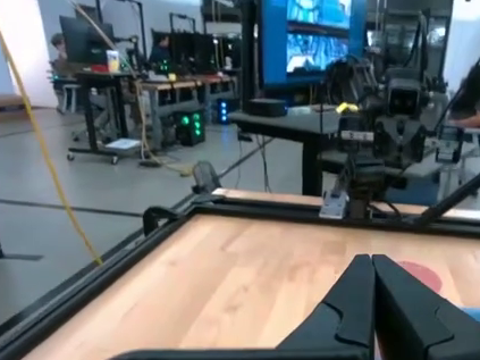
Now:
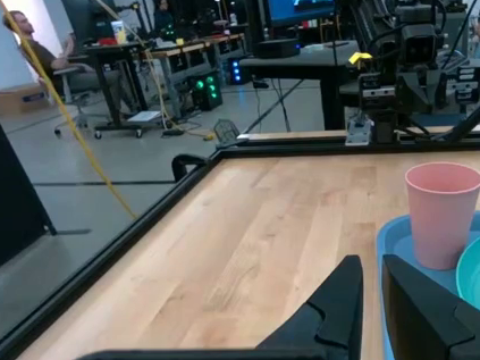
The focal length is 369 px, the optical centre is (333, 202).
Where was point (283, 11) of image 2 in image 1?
[276, 76]
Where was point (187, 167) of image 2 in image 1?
[159, 221]
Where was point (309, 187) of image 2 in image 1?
[278, 258]
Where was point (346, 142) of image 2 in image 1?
[320, 213]
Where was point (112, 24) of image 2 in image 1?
[107, 53]
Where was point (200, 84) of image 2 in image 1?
[185, 120]
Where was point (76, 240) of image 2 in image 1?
[24, 266]
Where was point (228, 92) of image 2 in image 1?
[212, 130]
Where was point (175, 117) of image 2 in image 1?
[154, 149]
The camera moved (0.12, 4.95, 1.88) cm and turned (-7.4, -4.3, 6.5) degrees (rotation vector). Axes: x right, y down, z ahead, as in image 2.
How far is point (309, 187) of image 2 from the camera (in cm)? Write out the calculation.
Same point in image 1: (278, 258)
Lens distortion: small
With the camera's turn undone = (278, 258) rotated by (7.4, 4.3, -6.5) degrees = (310, 214)
Parallax in y = 214 - 187 = 27 px
Pixels from centre = 214 - 202 = 12 px
Depth = (focal length × move down - pixels from centre × move ahead) / parallax = (369 × 4.95 - 12 × 1.88) / 27 = (1826.55 - 22.56) / 27 = 1803.99 / 27 = 66.8 cm
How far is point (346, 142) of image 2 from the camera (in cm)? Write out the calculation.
Same point in image 1: (320, 213)
Lens distortion: small
With the camera's turn undone = (320, 213) rotated by (7.4, 4.3, -6.5) degrees = (346, 165)
Parallax in y = 165 - 142 = 23 px
Pixels from centre = 165 - 202 = -37 px
Depth = (focal length × move down - pixels from centre × move ahead) / parallax = (369 × 4.95 - (-37) × 1.88) / 23 = (1826.55 - (-69.56)) / 23 = 1896.11 / 23 = 82.4 cm
